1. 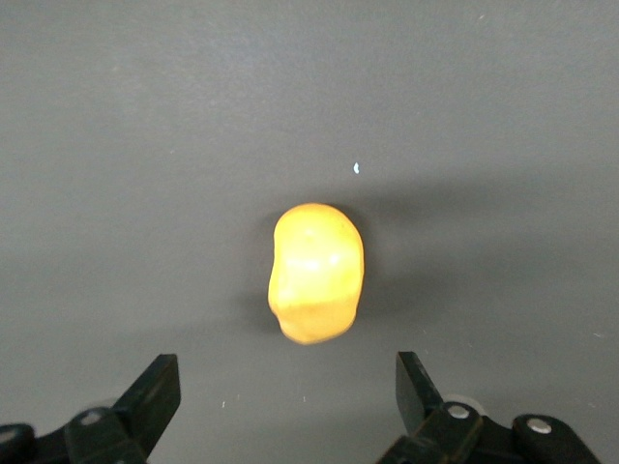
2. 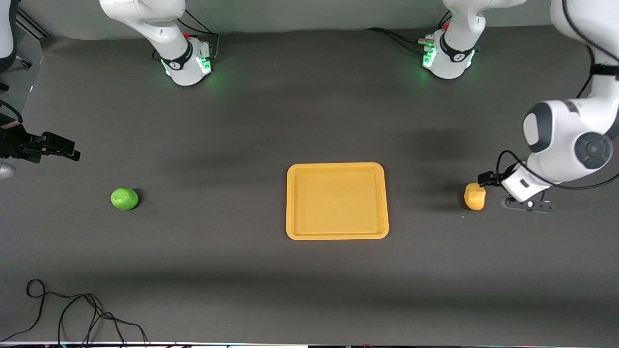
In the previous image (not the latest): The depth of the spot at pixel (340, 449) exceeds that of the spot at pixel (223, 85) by 3.1 in.
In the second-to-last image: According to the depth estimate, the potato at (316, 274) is 8.9 in from the camera.
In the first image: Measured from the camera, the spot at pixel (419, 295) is 11.2 in away.
